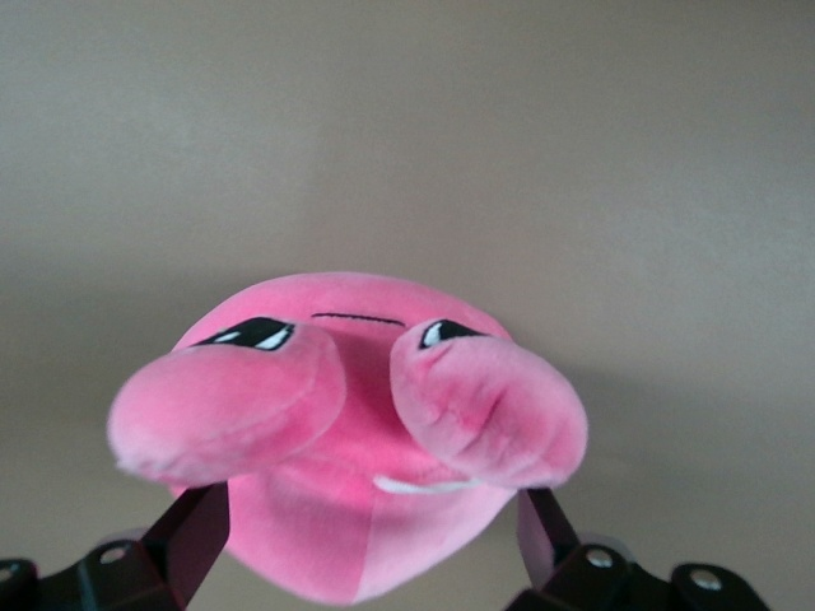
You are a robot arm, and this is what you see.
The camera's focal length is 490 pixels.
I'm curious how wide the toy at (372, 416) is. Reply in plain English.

Measured across, the toy at (372, 416) comes to 175 millimeters.

